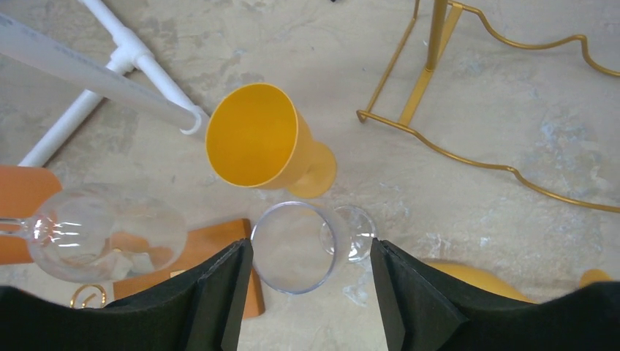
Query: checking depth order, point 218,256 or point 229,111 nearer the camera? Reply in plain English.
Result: In this photo, of point 218,256 and point 229,111, the one closer to the camera is point 218,256.
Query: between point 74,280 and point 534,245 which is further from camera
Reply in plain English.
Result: Ranking point 74,280 and point 534,245 by depth, the farther comes out as point 534,245.
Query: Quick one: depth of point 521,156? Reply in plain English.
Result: Measured from the camera, point 521,156 is 34.8 cm away.
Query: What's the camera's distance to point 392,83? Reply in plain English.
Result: The range from the camera to point 392,83 is 39.5 cm.
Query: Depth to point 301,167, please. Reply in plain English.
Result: Seen from the camera, point 301,167 lies at a depth of 27.2 cm.
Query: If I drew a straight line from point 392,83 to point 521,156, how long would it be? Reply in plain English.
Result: A string stretched from point 392,83 to point 521,156 would measure 16.9 cm.
